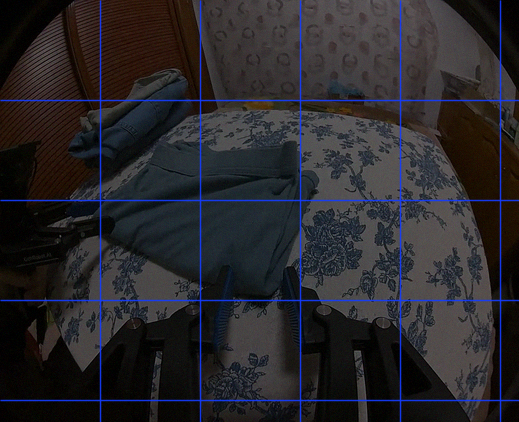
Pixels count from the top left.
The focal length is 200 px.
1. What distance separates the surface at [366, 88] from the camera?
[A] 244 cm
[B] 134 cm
B
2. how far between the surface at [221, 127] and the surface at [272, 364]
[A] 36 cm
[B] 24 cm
A
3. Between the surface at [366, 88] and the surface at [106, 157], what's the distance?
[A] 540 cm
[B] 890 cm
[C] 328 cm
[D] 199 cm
D
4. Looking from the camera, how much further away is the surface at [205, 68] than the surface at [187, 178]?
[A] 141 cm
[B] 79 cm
A
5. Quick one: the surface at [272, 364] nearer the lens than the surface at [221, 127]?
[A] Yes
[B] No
A
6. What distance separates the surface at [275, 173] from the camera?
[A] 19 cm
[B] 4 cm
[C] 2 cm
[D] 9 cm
A
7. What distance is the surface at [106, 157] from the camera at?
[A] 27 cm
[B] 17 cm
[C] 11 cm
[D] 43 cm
A
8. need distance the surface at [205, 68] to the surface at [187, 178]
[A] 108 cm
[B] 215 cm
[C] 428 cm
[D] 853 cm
B
